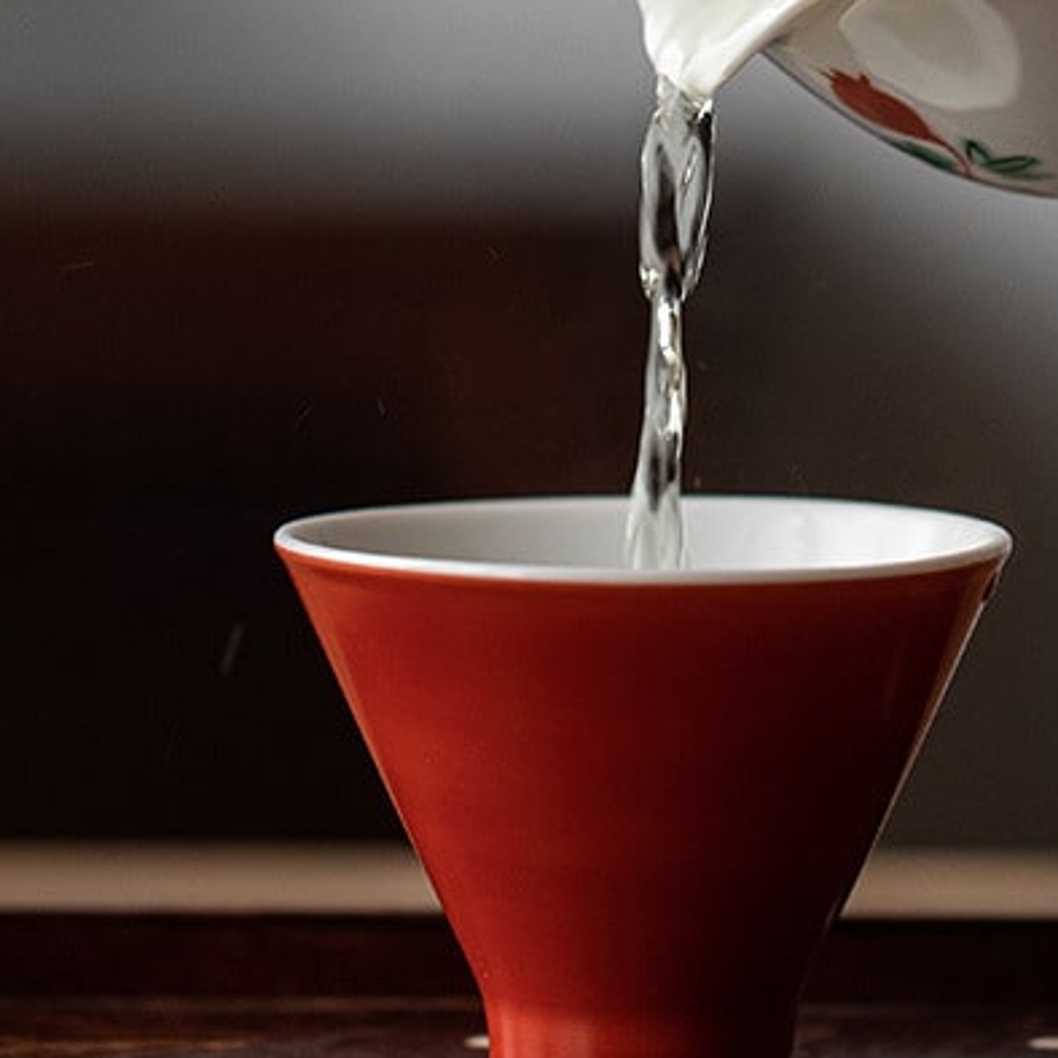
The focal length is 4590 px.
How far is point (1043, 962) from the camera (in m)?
0.486
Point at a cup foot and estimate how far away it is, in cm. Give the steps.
Pixel: (632, 1051)
Endpoints: (490, 1048), (793, 1051)
Size in the image = sqrt((793 - 490)^2 + (1051 - 1048)^2) = 303 px
Real size: about 2.9 cm
Depth = focal length * real size / size in the image = 4590 * 2.9 / 303 = 43.9 cm
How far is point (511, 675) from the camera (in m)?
0.423
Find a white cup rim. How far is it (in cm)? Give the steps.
Pixel: (602, 522)
Endpoints: (275, 538), (1005, 538)
Size in the image = 1005 - 275 = 730 px
Real size: about 7.5 cm
Depth = focal length * real size / size in the image = 4590 * 7.5 / 730 = 47.2 cm
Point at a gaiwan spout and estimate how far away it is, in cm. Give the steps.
Pixel: (707, 17)
Endpoints: (643, 22), (801, 4)
Size in the image = sqrt((801 - 643)^2 + (22 - 4)^2) = 159 px
Real size: about 1.6 cm
Depth = focal length * real size / size in the image = 4590 * 1.6 / 159 = 46.2 cm
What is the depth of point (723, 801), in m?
0.426
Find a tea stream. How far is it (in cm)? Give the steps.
Pixel: (664, 291)
Endpoints: (653, 565), (680, 87)
Size in the image = sqrt((680 - 653)^2 + (565 - 87)^2) = 479 px
Real size: about 5.1 cm
Depth = focal length * real size / size in the image = 4590 * 5.1 / 479 = 48.9 cm
